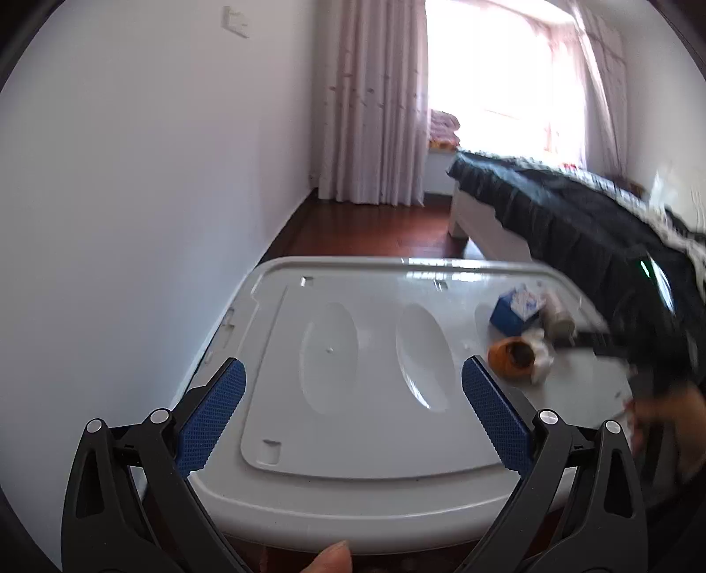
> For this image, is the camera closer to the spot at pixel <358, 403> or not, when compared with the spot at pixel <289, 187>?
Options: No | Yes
Yes
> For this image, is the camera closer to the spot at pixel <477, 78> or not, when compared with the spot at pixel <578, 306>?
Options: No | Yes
No
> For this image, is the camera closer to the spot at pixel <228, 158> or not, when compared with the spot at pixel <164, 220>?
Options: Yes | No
No
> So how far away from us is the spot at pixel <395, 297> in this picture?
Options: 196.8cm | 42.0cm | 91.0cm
42.0cm
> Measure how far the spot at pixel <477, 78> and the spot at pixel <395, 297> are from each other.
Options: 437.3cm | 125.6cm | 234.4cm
234.4cm
